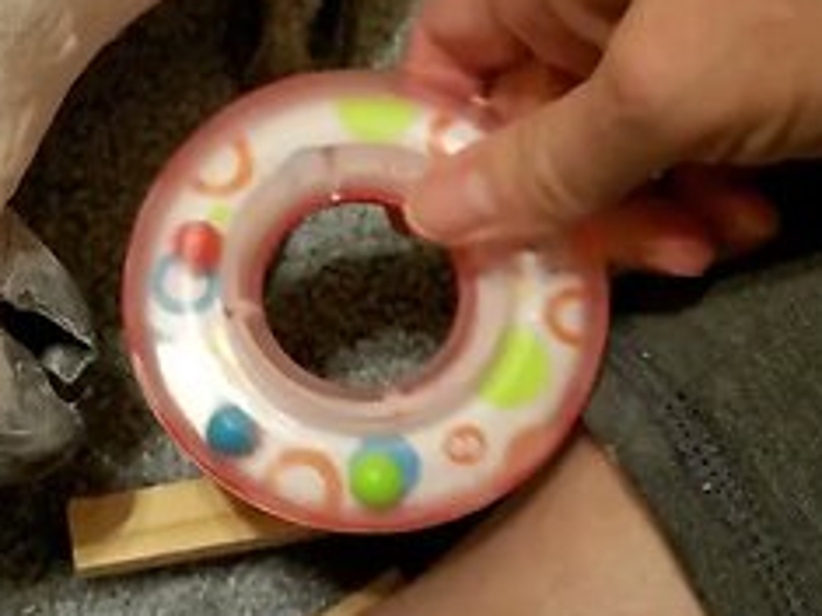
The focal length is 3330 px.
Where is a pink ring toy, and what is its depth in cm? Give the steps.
Location: (302, 411)
Edges: (166, 169), (529, 474)
Apparent span = √((529 − 166)² + (474 − 169)²) = 474 px
True span ≈ 9.3 cm
Depth = focal length × true span / apparent span = 3330 × 9.3 / 474 = 65.3 cm
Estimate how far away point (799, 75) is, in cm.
58.3
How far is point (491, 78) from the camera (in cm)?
66.8
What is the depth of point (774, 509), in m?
0.634
